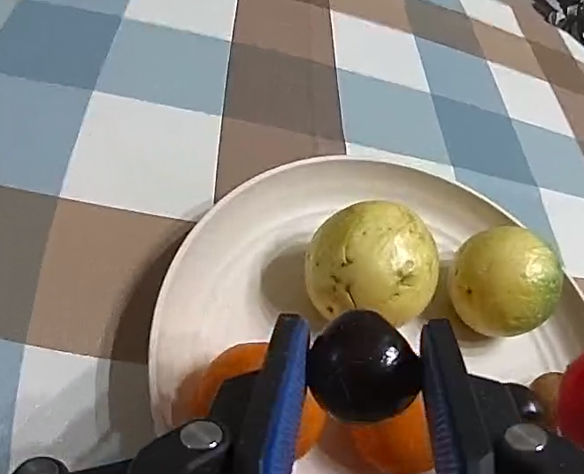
Which sits further from the lens, the surface at (x=374, y=332) or the surface at (x=124, y=171)?
a. the surface at (x=124, y=171)
b. the surface at (x=374, y=332)
a. the surface at (x=124, y=171)
Please tell me whether the surface at (x=428, y=181) or the surface at (x=415, y=296) is farther from the camera.
a. the surface at (x=415, y=296)
b. the surface at (x=428, y=181)
b. the surface at (x=428, y=181)
Guess how far the surface at (x=398, y=85) is from the lens.
a. 0.198m
b. 0.072m
c. 0.120m
d. 0.329m
d. 0.329m
Pick the farther one: the surface at (x=197, y=367) or the surface at (x=541, y=72).
a. the surface at (x=541, y=72)
b. the surface at (x=197, y=367)
a. the surface at (x=541, y=72)
how far is the surface at (x=398, y=85) from the surface at (x=374, y=332) in real life
a. 0.245m
b. 0.158m
a. 0.245m
